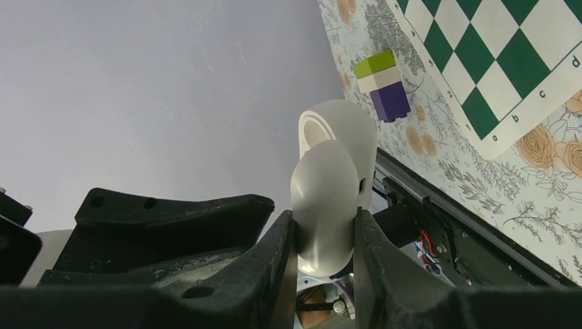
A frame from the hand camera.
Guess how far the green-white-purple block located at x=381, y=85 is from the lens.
approximately 17.9 inches
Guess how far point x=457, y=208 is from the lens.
approximately 17.4 inches
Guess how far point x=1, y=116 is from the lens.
approximately 28.1 inches
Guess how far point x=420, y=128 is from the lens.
approximately 18.0 inches
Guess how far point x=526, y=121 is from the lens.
approximately 10.6 inches
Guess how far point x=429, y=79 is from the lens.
approximately 15.4 inches
